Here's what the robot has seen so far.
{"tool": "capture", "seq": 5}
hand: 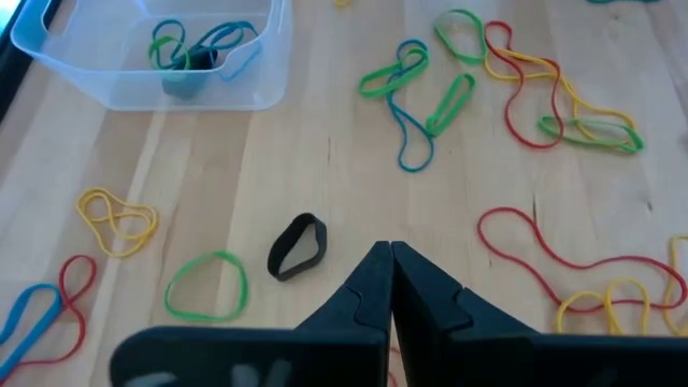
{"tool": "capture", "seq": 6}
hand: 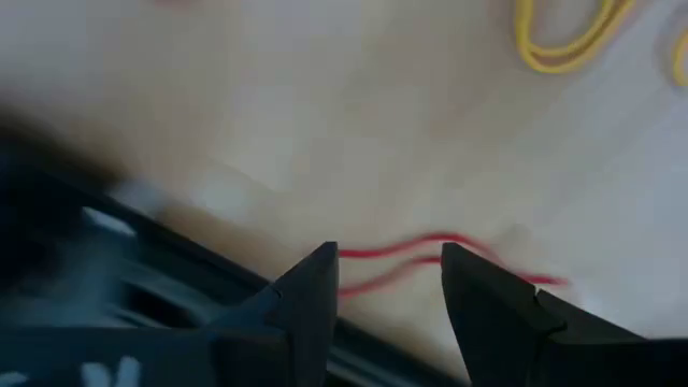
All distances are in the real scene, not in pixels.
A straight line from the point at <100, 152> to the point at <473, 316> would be 0.174 metres long.
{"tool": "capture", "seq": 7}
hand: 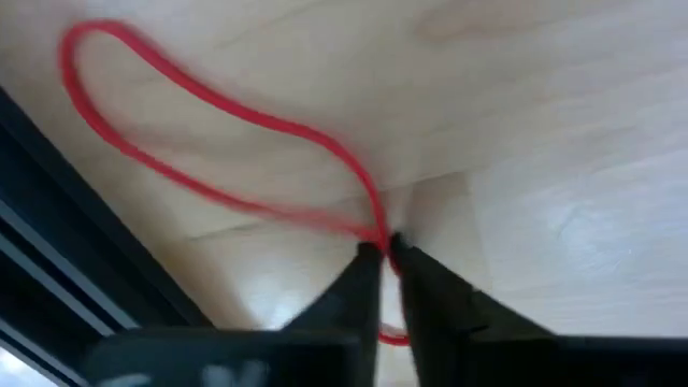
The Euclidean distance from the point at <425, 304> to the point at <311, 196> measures 0.035 metres.
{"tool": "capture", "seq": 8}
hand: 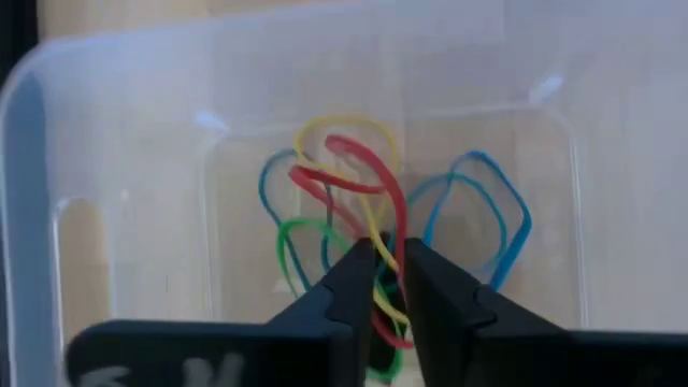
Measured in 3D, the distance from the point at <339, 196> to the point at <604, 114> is 0.120 metres.
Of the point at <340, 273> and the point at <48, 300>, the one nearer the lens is the point at <340, 273>.
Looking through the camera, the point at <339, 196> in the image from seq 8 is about 0.161 metres away.
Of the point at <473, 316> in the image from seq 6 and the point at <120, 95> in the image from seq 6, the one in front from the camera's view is the point at <473, 316> in the image from seq 6.
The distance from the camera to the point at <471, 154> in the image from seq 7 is 0.073 metres.
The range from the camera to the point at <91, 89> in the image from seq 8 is 0.182 metres.
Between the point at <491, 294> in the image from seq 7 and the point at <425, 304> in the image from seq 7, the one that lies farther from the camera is the point at <491, 294> in the image from seq 7.
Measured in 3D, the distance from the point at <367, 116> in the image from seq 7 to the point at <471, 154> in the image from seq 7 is 0.023 metres.
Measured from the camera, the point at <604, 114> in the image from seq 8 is 0.147 metres away.
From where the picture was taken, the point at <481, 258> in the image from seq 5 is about 0.256 metres away.
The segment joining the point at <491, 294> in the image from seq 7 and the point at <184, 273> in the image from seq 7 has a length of 0.091 metres.
